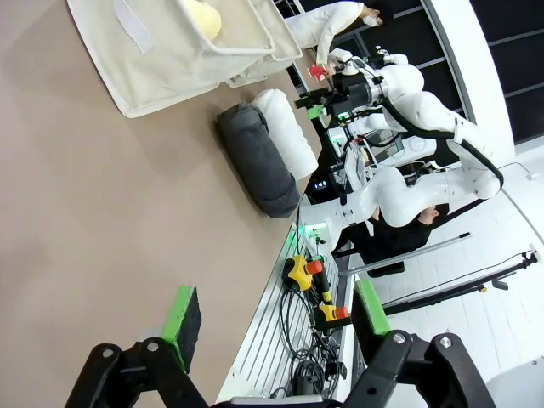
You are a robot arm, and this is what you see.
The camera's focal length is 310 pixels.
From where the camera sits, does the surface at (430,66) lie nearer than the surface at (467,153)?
No
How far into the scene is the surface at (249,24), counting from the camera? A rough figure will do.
49 centimetres
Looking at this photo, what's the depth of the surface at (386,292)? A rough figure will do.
299 centimetres
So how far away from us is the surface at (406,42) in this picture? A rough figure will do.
362 centimetres
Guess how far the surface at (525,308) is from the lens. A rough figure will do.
192 centimetres
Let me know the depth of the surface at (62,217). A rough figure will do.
23 centimetres
